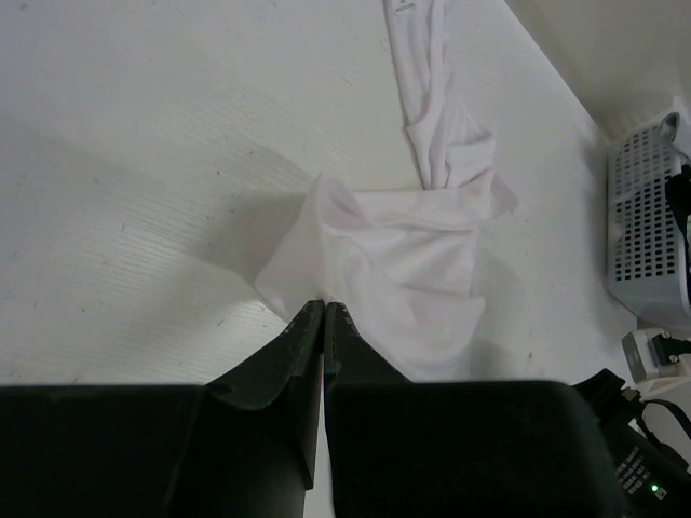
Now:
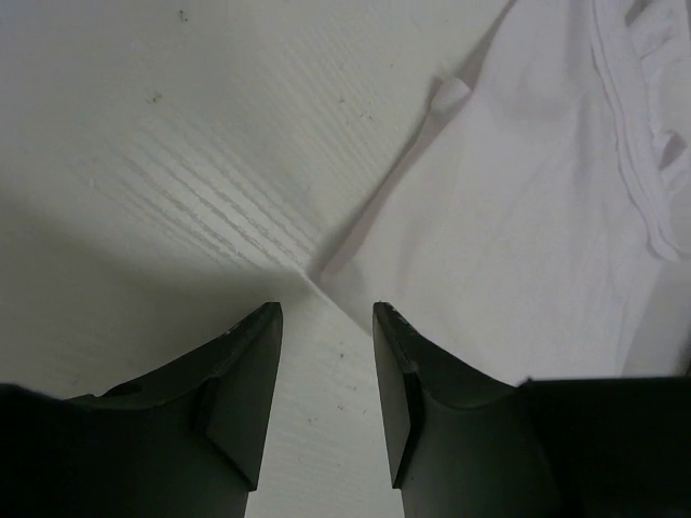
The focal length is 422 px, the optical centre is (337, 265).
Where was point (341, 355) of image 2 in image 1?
[217, 171]
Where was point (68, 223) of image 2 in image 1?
out of view
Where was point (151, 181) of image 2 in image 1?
[36, 55]
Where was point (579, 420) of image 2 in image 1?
on the gripper
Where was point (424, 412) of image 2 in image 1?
on the gripper
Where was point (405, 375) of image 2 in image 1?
on the gripper
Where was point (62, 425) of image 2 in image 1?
on the gripper
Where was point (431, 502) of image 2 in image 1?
on the gripper
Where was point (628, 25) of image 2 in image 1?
out of view
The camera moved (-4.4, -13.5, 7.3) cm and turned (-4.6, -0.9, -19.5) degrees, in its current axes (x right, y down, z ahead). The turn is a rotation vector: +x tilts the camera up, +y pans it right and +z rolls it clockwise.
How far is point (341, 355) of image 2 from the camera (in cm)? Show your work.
Match in image 1: (217, 171)
Lens distortion: small
Corrected for the turn = (217, 171) rotated by (4.6, 0.9, 19.5) degrees = (266, 101)
Disparity in y = 101 - 355 = -254 px
Pixels from centre = 101 - 265 = -164 px
Depth = (focal length * move down - pixels from centre * move ahead) / disparity = (422 * (-13.5) - (-164) * 7.3) / (-254) = (-5697 - (-1197.2)) / (-254) = -4499.8 / (-254) = 17.7 cm
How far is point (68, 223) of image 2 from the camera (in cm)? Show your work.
Match in image 1: out of view, so can't triangulate
Depth by eye ≈ 10.9 cm
